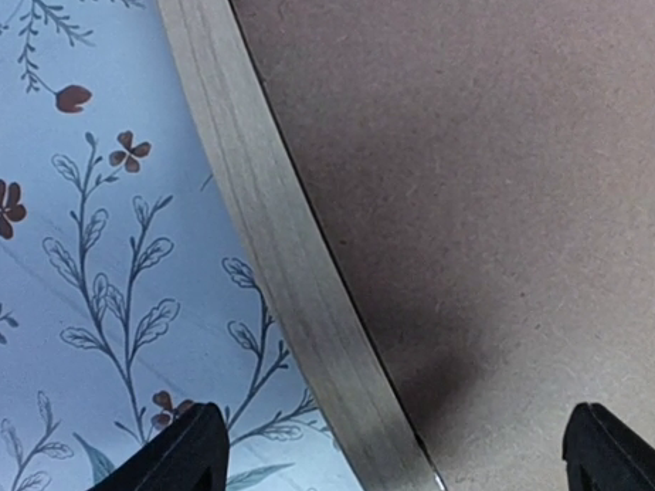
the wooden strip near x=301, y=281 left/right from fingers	Left 22 millimetres
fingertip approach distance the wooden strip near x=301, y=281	25 millimetres
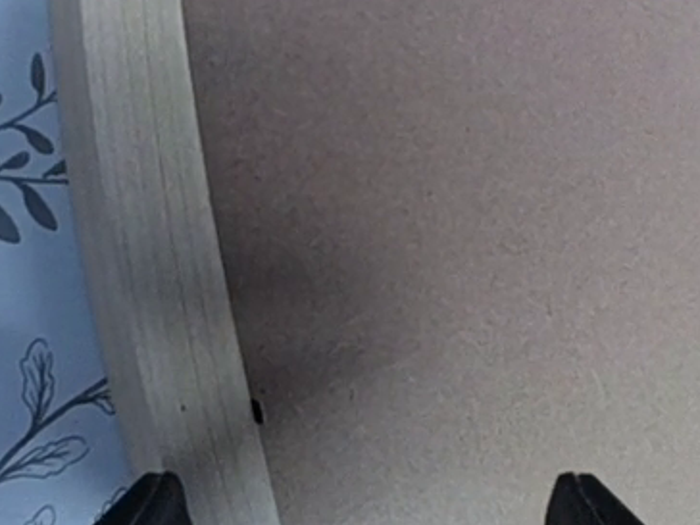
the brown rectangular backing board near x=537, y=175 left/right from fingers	Right 41 millimetres
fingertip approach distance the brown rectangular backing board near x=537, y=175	82 millimetres
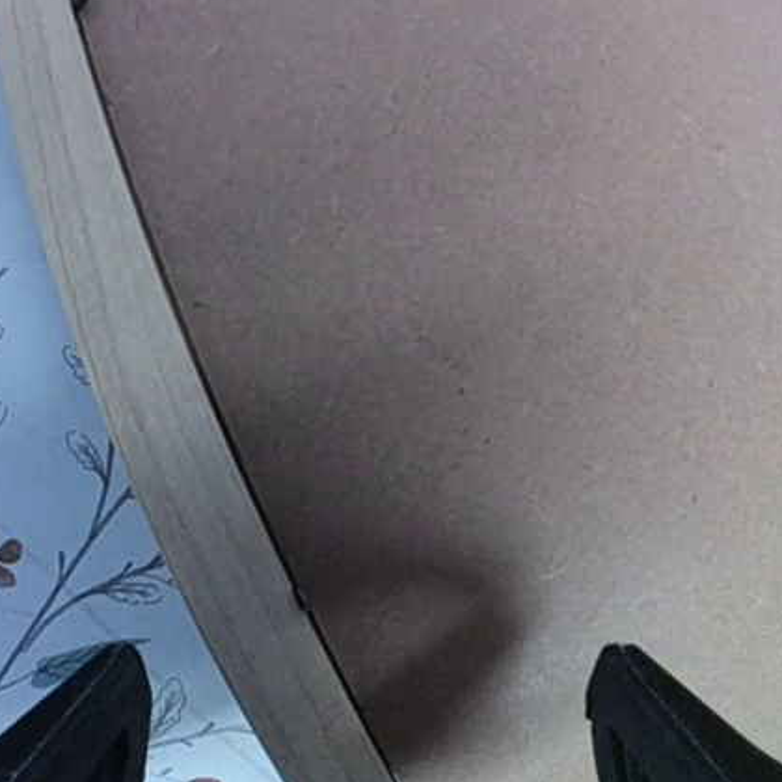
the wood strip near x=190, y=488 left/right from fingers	Left 29 millimetres
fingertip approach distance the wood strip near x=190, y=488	19 millimetres
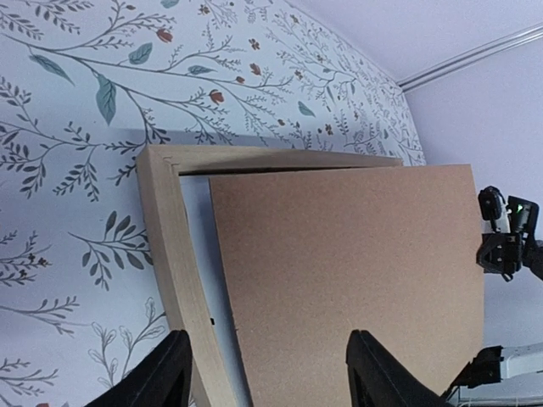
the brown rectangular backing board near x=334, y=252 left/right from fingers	Right 48 millimetres
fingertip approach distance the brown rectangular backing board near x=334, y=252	109 millimetres
